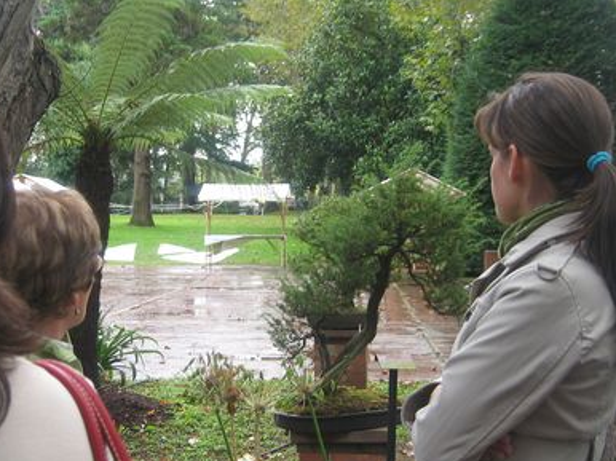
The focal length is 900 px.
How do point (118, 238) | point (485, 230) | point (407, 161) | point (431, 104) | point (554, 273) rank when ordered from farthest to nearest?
point (118, 238)
point (431, 104)
point (485, 230)
point (407, 161)
point (554, 273)

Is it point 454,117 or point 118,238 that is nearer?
point 454,117

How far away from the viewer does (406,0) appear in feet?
53.1

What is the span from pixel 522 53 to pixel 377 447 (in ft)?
25.1

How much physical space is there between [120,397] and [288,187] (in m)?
17.4

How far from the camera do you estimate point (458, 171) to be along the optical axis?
12.2m

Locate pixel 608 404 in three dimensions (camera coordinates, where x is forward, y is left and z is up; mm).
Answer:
(1991, -657, -380)

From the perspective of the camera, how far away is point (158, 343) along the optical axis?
392 inches

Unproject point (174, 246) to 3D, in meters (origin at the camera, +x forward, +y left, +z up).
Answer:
(22.74, 3.37, -0.40)

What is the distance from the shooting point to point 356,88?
21.4 metres

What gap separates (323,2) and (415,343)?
14955 millimetres

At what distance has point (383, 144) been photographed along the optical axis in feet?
68.6

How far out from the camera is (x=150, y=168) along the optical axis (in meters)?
34.3

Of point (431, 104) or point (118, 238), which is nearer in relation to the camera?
point (431, 104)

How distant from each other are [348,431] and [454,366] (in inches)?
93.0

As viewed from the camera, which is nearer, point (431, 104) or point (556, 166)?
point (556, 166)

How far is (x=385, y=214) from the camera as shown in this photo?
3.97 metres

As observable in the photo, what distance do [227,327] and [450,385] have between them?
9312 mm

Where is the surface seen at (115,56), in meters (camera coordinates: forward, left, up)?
(7.22, 1.54, 1.40)

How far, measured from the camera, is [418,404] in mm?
2262

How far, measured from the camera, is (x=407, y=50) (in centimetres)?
2058

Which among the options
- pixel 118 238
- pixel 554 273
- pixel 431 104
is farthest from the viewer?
pixel 118 238

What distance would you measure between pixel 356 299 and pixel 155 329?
6642 millimetres
